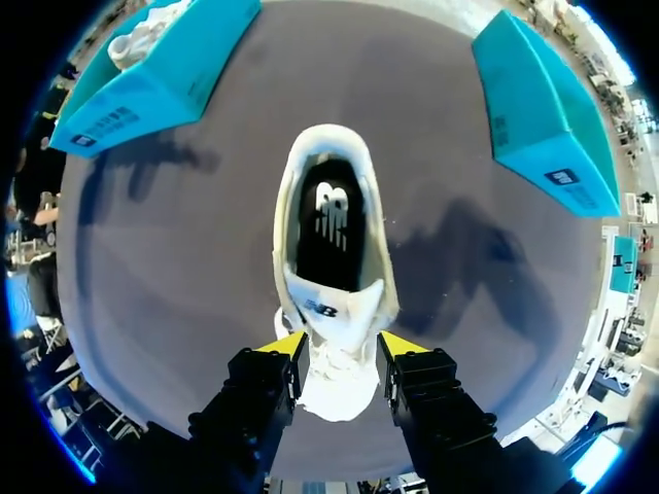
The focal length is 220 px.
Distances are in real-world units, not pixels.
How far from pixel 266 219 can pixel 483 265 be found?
278 millimetres

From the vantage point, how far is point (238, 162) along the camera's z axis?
0.687 feet

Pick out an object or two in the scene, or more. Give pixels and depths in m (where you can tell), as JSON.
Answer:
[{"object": "black insole", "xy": [330, 220], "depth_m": 0.189}, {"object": "tongue", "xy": [320, 308]}]

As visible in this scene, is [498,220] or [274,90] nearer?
[274,90]

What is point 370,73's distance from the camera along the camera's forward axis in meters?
0.213

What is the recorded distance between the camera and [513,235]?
252 millimetres

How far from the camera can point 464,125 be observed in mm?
231

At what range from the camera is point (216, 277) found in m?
0.217

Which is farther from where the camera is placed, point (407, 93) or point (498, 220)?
point (498, 220)

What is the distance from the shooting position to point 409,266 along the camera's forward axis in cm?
23.8

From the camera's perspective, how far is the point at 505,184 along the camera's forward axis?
24.4 cm

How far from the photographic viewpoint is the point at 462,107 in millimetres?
228

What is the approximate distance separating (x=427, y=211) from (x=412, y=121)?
0.116 m

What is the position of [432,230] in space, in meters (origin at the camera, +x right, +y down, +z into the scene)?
(0.104, -0.027, 0.237)

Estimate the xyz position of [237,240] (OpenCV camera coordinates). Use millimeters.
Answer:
(-117, -14, 217)

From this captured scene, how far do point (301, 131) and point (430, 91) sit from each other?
0.629 ft

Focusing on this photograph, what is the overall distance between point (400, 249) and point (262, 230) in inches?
5.98
